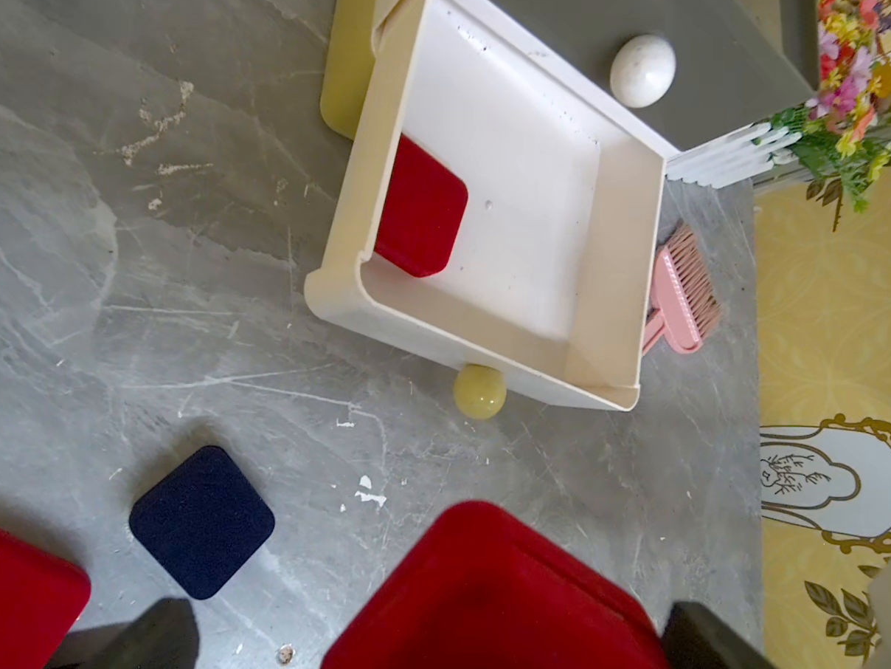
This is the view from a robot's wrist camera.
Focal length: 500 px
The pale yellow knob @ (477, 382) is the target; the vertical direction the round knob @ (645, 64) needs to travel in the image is down.
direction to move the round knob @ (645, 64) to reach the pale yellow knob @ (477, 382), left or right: left
